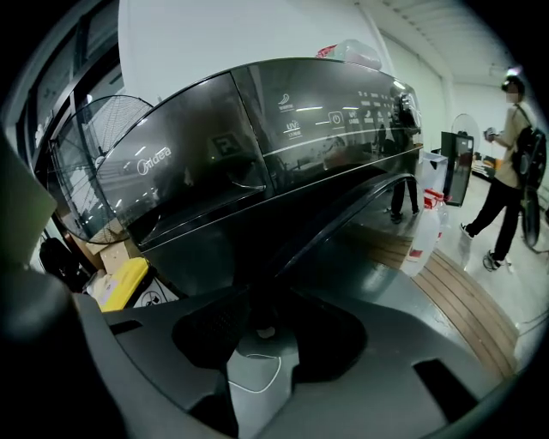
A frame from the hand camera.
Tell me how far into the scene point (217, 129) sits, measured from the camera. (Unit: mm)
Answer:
95
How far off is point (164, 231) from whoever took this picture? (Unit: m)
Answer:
0.130
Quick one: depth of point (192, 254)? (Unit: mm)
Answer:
150
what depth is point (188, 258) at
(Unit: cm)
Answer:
15.3
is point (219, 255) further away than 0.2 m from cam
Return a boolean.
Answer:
false
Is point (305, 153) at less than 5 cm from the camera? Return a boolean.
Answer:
false
